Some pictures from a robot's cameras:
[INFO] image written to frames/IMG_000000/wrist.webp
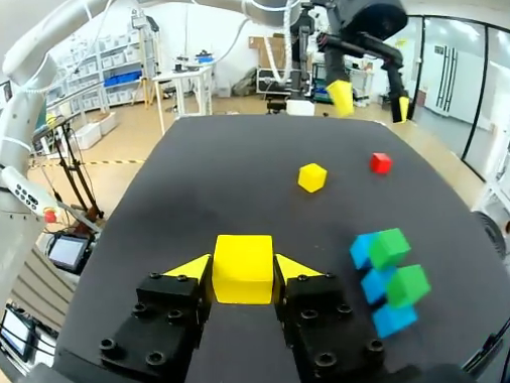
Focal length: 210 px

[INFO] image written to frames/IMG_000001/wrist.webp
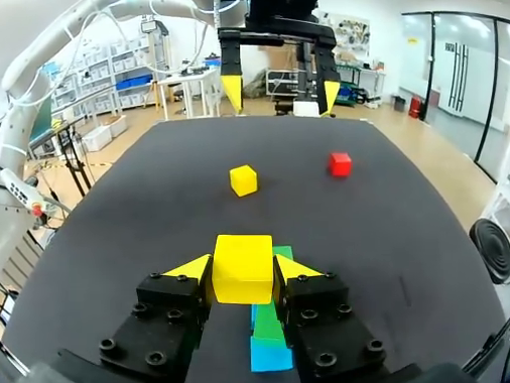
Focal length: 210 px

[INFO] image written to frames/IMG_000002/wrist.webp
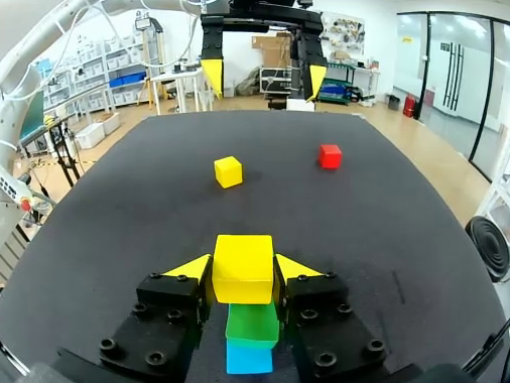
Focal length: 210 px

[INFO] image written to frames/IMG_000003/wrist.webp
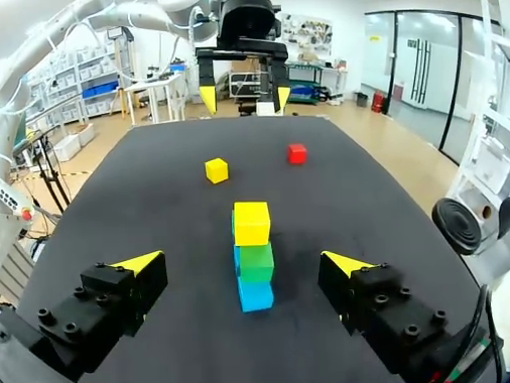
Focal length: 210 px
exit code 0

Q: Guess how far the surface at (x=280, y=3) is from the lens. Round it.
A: 10 feet
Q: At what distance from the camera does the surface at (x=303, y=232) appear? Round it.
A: 1 foot
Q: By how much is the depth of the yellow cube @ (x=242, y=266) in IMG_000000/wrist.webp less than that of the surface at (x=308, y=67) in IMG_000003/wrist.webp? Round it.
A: 11 feet
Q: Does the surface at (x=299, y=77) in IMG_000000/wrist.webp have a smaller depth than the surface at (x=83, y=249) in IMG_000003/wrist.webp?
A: no
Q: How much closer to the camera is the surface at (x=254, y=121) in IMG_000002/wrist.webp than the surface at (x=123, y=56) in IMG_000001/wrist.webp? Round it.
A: 9 feet
